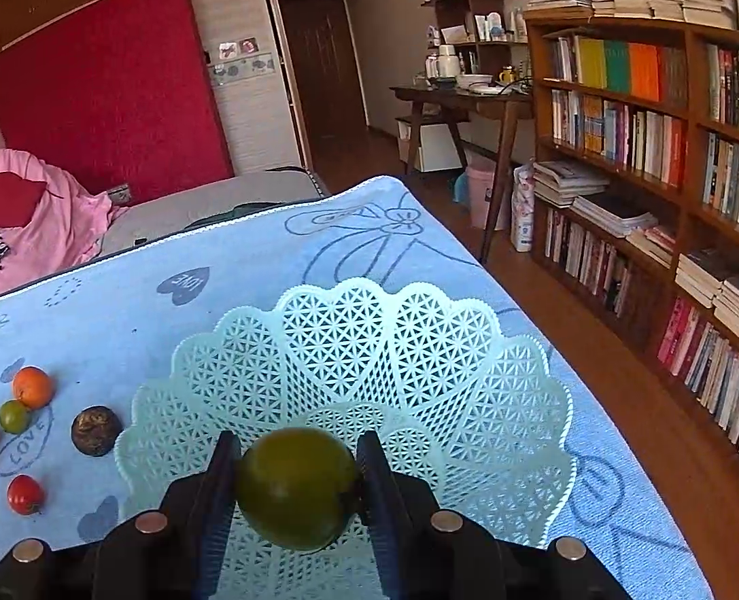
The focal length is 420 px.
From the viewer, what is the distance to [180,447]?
19.7cm

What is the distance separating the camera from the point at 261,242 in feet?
1.544

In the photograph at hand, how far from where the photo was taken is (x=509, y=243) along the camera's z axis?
2042mm

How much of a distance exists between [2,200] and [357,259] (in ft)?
6.077

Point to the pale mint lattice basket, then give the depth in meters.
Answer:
(470, 384), 0.235 meters

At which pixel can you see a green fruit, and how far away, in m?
[296,487], 0.093 m

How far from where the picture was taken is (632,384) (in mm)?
1168

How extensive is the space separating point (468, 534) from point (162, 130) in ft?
10.558

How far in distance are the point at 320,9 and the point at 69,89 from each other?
11.581 ft

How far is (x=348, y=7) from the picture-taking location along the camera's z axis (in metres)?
4.493

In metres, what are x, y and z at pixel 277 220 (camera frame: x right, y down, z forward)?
(-0.116, -0.104, 0.524)

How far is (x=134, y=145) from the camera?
2587 millimetres

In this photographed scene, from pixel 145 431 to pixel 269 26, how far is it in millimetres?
3543

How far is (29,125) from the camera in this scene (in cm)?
226.3

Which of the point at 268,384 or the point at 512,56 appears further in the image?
the point at 512,56

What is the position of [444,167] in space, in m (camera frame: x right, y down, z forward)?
(0.549, -0.934, 2.836)

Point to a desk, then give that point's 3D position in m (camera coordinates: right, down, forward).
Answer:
(463, 97), at (0.446, -0.897, 1.682)

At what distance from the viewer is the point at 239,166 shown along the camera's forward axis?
3.169 metres

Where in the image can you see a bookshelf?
(708,180)

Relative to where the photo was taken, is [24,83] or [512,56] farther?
[24,83]

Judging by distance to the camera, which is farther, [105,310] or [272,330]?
[105,310]
